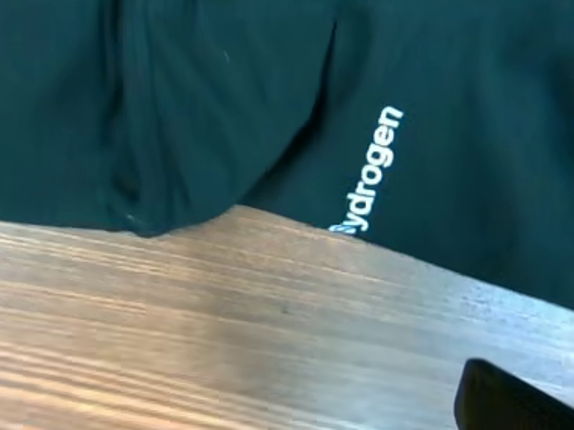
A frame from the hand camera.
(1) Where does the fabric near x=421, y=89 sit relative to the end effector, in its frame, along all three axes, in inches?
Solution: 3.4 inches right, 1.0 inches up and 5.5 inches forward, gripper frame.
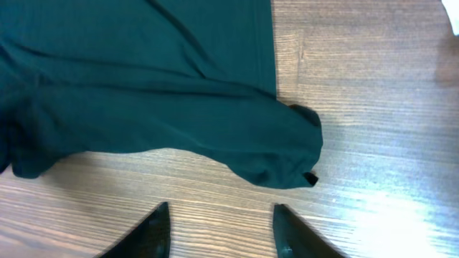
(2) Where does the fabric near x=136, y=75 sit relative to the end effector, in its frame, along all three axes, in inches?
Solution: 4.6 inches left, 0.4 inches up and 8.8 inches forward, gripper frame.
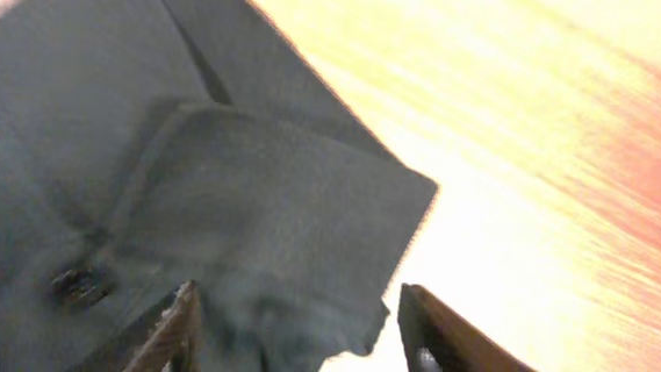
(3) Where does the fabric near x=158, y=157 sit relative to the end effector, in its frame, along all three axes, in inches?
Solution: 2.6 inches left, 0.2 inches up and 3.1 inches forward, gripper frame.
